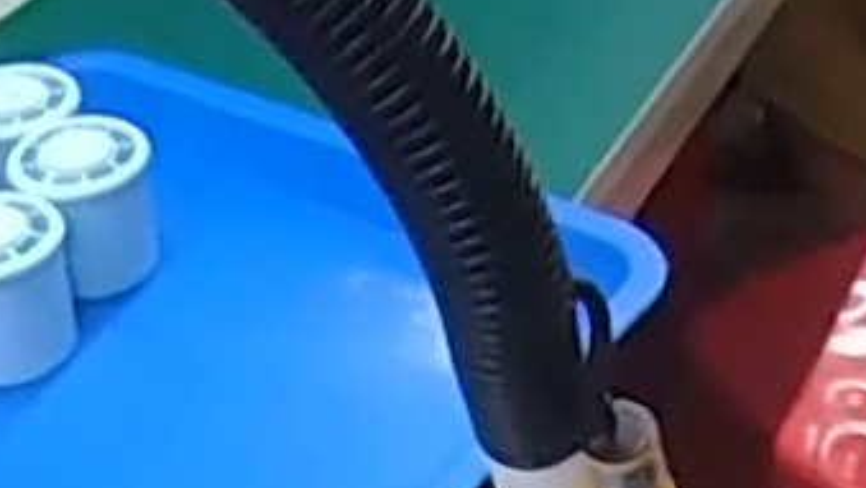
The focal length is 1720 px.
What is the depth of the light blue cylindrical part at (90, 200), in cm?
70.6
